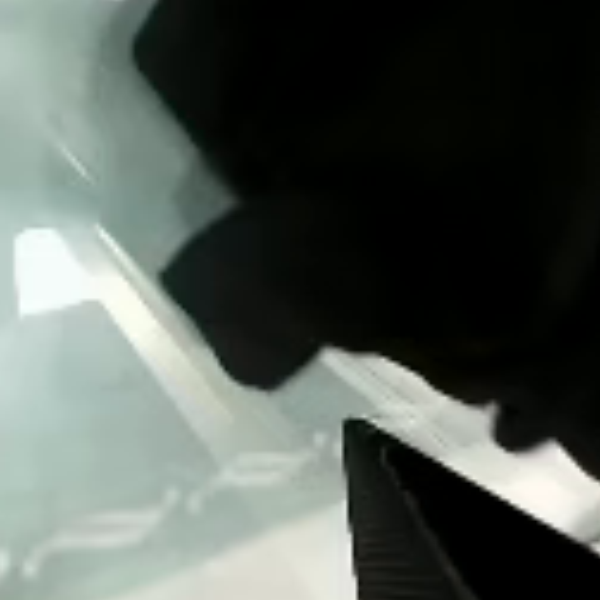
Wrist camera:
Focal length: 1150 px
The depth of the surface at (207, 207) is 0.191 m.
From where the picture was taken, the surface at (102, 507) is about 0.209 m away.
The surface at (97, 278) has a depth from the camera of 0.184 m.
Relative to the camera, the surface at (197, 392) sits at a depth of 0.211 m.
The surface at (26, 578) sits 0.206 m from the camera.
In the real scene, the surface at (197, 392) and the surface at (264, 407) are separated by 0.018 m, point to point.
